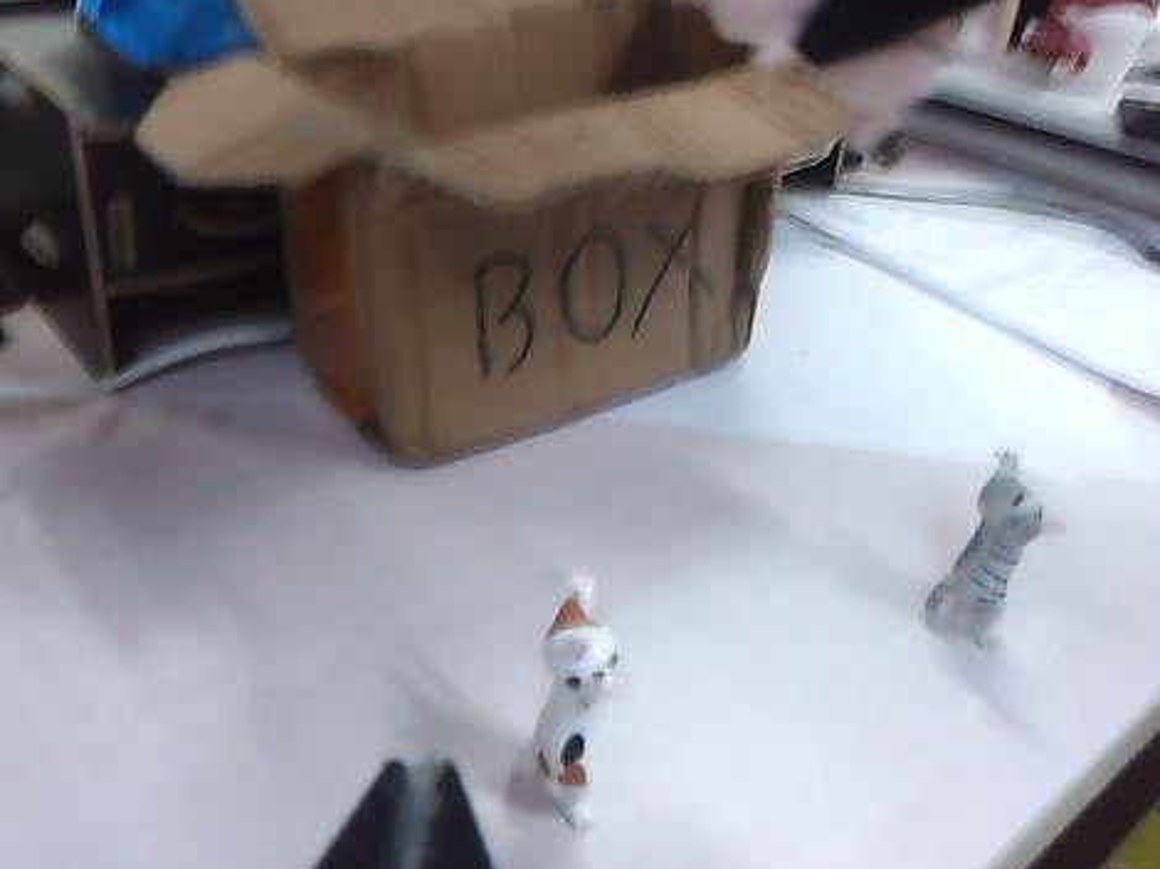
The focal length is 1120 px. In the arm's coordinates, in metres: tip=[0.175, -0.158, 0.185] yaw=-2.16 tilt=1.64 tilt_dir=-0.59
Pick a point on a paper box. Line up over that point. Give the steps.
Paper box: pixel (522, 151)
Spot straight below the gripper: below the image
Gap right in the image ≈ 0.005 m
Gap up in the image ≈ 0.273 m
Image right, in the arm's axes = (cos(yaw), sin(yaw)) = (cos(-2.16), sin(-2.16)) = (-0.556, -0.831)
Image up, in the arm's axes = (-sin(yaw), cos(yaw)) = (0.831, -0.556)
Move = gap right · image right + gap up · image up = 0.005 · (-0.556, -0.831) + 0.273 · (0.831, -0.556) = (0.224, -0.156) m
Target = tip + move = (0.175, -0.158) + (0.224, -0.156) = (0.399, -0.314) m
Distance to move = √(0.224² + (-0.156)²) = 0.273 m
Already lined up (within 0.02 m)? 0.273 ≥ 0.02, so no
